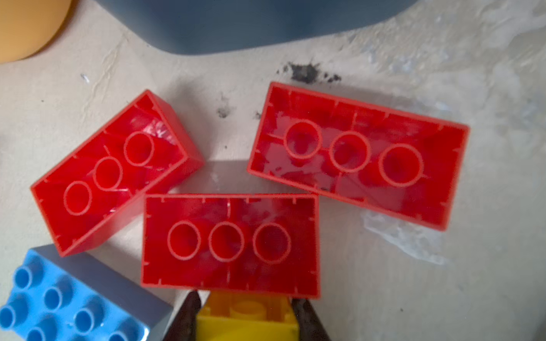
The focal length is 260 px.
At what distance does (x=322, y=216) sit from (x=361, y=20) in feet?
0.241

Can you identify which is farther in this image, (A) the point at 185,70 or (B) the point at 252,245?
(A) the point at 185,70

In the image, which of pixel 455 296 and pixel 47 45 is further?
pixel 47 45

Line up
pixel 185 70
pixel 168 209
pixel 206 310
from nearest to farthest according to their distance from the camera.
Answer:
pixel 206 310 < pixel 168 209 < pixel 185 70

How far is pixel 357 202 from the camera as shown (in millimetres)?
90

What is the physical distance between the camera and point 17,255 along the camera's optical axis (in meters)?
0.122

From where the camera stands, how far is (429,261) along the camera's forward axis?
0.111m

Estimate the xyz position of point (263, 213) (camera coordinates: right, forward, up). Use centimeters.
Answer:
(-0.4, 9.7, -1.5)

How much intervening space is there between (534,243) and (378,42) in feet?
0.301

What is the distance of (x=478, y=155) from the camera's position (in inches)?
4.33

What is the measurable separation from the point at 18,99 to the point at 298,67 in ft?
0.505

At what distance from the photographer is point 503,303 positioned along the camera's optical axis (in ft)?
0.348

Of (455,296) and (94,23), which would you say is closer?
(455,296)

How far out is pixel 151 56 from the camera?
0.125 m

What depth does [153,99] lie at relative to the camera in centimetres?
9.8

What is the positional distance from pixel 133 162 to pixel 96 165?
16mm

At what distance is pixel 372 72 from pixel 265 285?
0.299 feet

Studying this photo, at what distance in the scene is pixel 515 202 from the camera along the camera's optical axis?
10.8cm

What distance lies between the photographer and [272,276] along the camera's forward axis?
9.4 cm

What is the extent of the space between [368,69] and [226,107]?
0.063 m

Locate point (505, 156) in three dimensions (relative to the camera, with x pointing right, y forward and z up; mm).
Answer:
(88, 109, 5)

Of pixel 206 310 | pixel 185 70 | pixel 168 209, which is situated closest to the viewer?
pixel 206 310

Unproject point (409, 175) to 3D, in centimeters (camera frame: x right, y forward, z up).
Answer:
(4.4, 9.1, -0.2)
